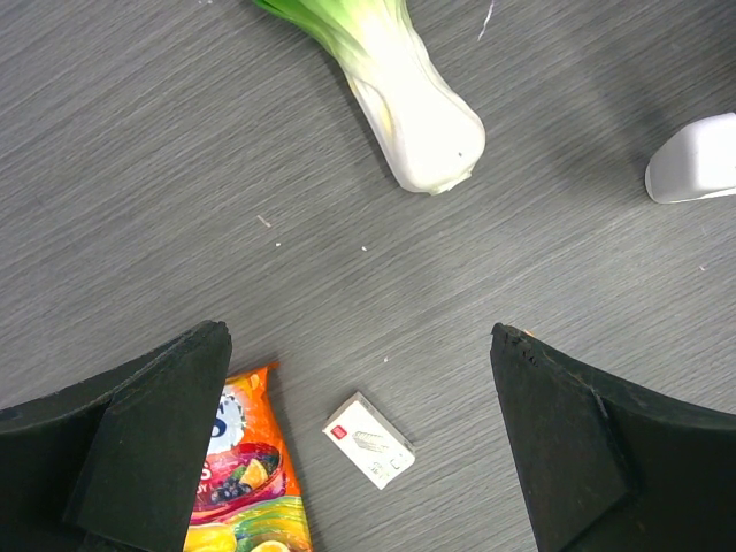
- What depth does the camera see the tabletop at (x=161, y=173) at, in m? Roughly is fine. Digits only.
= 0.30
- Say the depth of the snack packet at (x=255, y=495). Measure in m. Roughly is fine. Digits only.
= 0.28
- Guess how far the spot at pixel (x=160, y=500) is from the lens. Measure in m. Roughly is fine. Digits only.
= 0.10
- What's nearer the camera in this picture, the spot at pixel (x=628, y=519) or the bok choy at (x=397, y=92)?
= spot at pixel (x=628, y=519)
